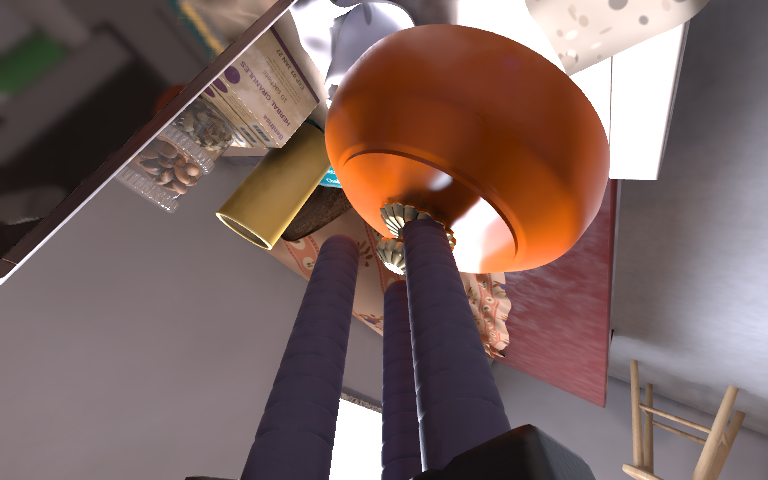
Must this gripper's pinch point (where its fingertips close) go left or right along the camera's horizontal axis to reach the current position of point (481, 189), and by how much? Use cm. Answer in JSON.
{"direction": "right", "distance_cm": 2.8}

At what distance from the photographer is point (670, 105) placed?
16.7 centimetres

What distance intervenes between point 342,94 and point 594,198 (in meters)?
0.09

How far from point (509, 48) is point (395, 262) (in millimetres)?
78

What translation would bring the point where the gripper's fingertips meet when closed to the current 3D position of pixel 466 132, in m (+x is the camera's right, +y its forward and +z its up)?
(0.022, -0.052, 0.036)

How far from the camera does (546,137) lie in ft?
0.28

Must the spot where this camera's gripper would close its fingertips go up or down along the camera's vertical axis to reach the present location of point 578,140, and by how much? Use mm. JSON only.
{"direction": "up", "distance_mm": 34}

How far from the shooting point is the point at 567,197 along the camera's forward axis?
95 millimetres

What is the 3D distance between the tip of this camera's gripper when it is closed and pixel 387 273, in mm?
537

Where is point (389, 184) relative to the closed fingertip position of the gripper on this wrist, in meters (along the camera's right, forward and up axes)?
(0.000, -0.024, 0.026)

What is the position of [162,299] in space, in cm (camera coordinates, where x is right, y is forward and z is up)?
(-43.6, 60.9, -11.7)

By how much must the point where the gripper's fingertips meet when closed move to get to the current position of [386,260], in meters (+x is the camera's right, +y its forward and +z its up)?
(-0.001, -0.017, -0.003)

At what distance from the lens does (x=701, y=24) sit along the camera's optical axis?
41.9 cm

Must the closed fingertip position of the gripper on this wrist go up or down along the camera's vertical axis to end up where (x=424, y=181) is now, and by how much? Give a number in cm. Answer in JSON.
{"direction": "up", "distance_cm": 2.5}

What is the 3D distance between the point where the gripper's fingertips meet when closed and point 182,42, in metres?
0.13

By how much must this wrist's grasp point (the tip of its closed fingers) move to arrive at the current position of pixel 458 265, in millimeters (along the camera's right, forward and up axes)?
(34, 9, -7)

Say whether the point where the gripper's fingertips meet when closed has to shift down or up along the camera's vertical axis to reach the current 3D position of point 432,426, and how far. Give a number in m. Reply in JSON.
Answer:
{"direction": "down", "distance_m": 0.027}

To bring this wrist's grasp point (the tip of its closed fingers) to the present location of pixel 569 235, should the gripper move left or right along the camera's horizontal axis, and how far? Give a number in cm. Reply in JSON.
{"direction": "right", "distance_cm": 6.3}

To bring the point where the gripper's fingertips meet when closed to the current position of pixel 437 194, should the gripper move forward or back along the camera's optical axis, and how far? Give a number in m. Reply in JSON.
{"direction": "back", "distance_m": 0.035}

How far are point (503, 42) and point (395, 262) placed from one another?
3.09 inches
